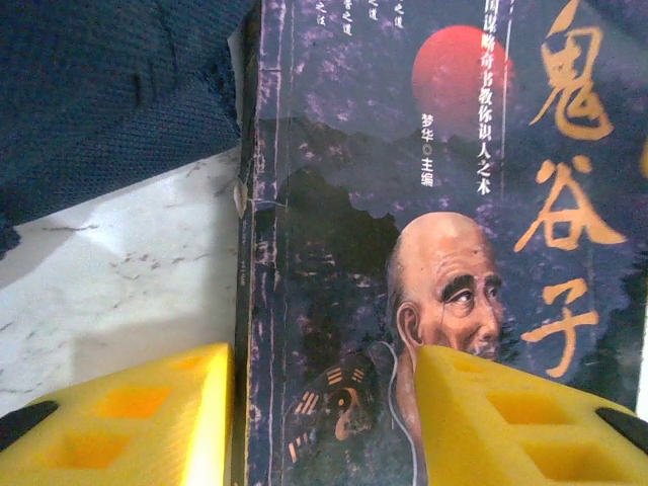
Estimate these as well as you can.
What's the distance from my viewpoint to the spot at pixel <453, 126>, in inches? 4.4 inches
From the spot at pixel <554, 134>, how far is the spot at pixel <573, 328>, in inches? 2.5 inches
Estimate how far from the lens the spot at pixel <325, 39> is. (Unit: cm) 9.8 centimeters
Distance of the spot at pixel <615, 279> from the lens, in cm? 13.9 centimeters
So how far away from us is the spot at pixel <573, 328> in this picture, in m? 0.129 meters
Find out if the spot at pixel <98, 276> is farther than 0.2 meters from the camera no
